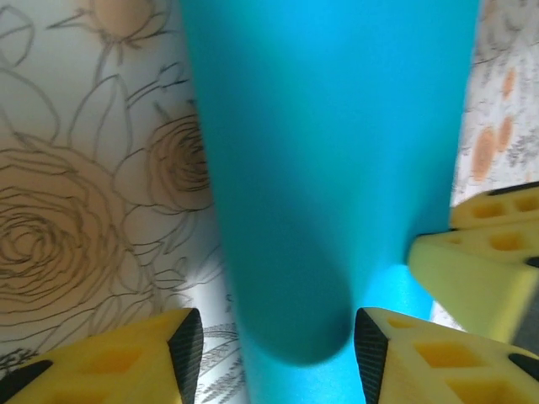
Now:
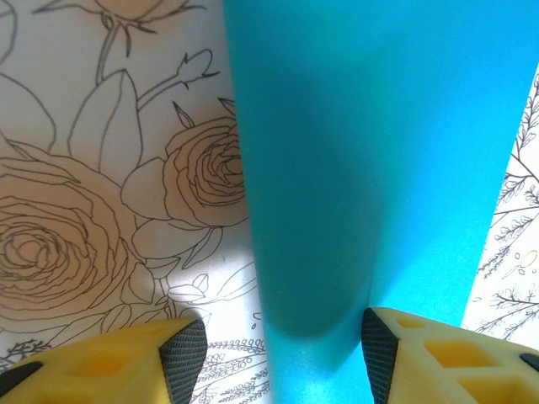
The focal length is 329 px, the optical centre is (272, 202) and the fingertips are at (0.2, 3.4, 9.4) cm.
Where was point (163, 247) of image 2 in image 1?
[148, 232]
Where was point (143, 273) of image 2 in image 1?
[131, 260]
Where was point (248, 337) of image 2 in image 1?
[224, 321]
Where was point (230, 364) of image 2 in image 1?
[210, 354]
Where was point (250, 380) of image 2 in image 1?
[229, 371]
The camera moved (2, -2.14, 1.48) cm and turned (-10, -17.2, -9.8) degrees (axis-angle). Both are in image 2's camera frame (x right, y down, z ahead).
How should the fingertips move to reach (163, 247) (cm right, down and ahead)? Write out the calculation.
Match in image 1: (148, 232)
Lens distortion: small
With the camera's turn undone = (148, 232) rotated by (10, 17.2, 9.8) degrees = (253, 162)
Parallax in x = 253 - 163 = 90 px
Pixels from centre = 253 - 272 = -19 px
Depth = (focal length * move right - pixels from centre * move ahead) / parallax = (329 * 2 - (-19) * 1.48) / 90 = (658 - (-28.12)) / 90 = 686.12 / 90 = 7.6 cm
Right of the camera = (x - centre x) * depth / focal length = (163 - 272) * 7.6 / 329 = -2.5 cm
Down from the camera = (y - centre y) * depth / focal length = (247 - 202) * 7.6 / 329 = 1.0 cm
From the fingertips = (right, down, depth) - fingertips = (-2.5, 1.0, 7.6) - (0.2, 3.4, 9.4) = (-2.7, -2.4, -1.8) cm
Would the fingertips close on that exact spot? no
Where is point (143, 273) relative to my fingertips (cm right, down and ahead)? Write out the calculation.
Match in image 1: (131, 260)
Lens distortion: small
With the camera's turn undone = (131, 260) rotated by (10, 17.2, 9.8) degrees = (236, 185)
Parallax in x = 236 - 143 = 93 px
Pixels from centre = 236 - 272 = -36 px
Depth = (focal length * move right - pixels from centre * move ahead) / parallax = (329 * 2 - (-36) * 1.48) / 93 = (658 - (-53.28)) / 93 = 711.28 / 93 = 7.6 cm
Right of the camera = (x - centre x) * depth / focal length = (143 - 272) * 7.6 / 329 = -3.0 cm
Down from the camera = (y - centre y) * depth / focal length = (273 - 202) * 7.6 / 329 = 1.6 cm
From the fingertips = (right, down, depth) - fingertips = (-3.0, 1.6, 7.6) - (0.2, 3.4, 9.4) = (-3.2, -1.8, -1.8) cm
Would the fingertips close on that exact spot? no
